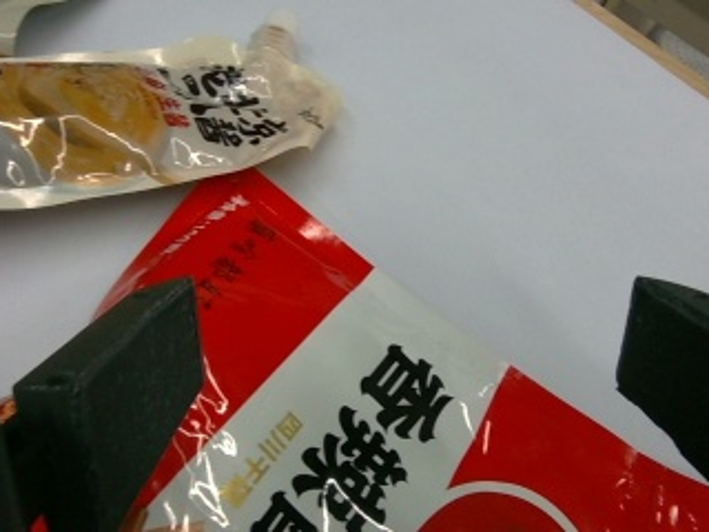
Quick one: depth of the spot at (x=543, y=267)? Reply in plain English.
From the lens, the spot at (x=543, y=267) is about 19.8 cm away.

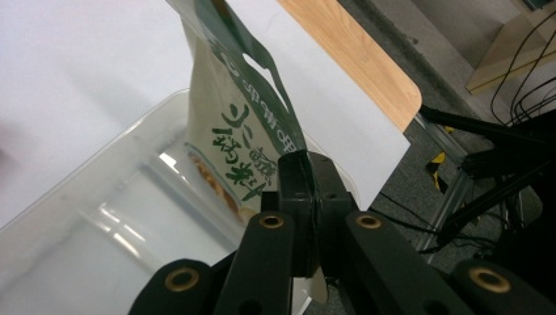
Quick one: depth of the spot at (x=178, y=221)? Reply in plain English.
From the lens, the spot at (x=178, y=221) is about 22.4 cm away.

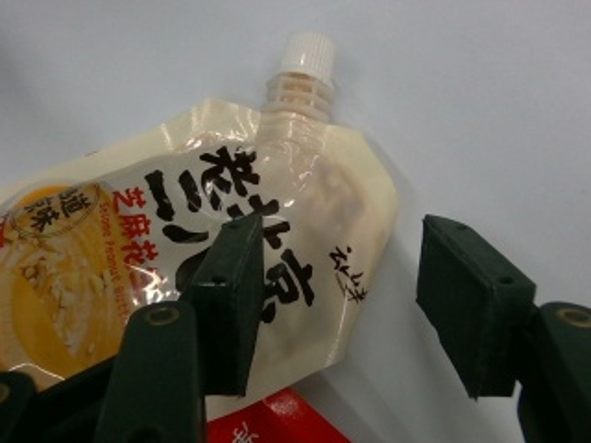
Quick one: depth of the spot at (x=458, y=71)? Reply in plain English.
From the lens, the spot at (x=458, y=71) is about 14.1 cm away.

